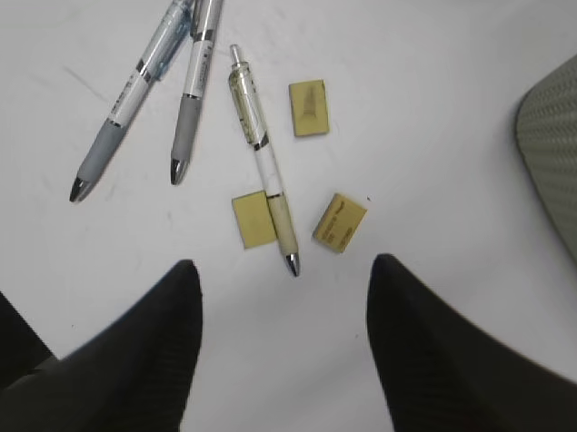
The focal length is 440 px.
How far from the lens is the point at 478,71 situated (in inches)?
11.02

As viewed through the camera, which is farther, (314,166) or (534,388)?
(314,166)

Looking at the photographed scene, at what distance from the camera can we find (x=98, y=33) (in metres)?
0.26

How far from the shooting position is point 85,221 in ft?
0.92

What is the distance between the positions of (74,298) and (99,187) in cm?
7.3

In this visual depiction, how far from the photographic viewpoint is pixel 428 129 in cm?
28.3

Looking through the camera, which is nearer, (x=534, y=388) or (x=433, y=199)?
(x=534, y=388)

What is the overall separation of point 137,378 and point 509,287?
288 mm

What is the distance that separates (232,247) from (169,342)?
195 mm

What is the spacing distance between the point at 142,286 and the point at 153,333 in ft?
0.71

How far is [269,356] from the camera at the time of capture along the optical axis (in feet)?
0.98

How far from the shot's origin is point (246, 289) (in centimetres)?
29.2

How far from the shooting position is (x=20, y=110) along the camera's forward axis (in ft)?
0.88

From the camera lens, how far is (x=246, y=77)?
0.26 metres

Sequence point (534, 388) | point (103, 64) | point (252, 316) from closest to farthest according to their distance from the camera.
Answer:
point (534, 388)
point (103, 64)
point (252, 316)

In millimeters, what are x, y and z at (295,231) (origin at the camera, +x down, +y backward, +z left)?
(10, -288, -5)

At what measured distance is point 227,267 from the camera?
0.29 meters

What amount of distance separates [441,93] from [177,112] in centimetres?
16.5

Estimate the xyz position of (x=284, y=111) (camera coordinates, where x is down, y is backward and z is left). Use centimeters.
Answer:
(-6.6, -27.7, 0.2)

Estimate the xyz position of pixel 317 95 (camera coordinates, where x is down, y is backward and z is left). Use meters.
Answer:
(-0.072, -0.265, -0.017)

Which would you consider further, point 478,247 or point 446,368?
point 478,247

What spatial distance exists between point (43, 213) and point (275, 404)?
19.3cm

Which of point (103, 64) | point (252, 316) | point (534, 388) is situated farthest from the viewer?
point (252, 316)
